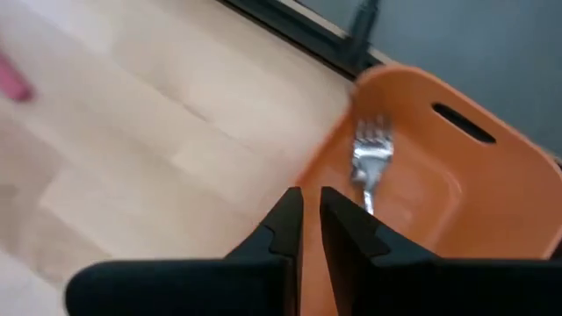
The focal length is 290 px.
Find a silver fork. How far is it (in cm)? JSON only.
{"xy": [373, 146], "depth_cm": 19.7}
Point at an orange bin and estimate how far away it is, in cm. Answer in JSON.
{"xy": [469, 197], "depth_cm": 22.2}
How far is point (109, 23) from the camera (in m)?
0.264
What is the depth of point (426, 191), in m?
0.237
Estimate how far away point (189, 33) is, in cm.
26.0
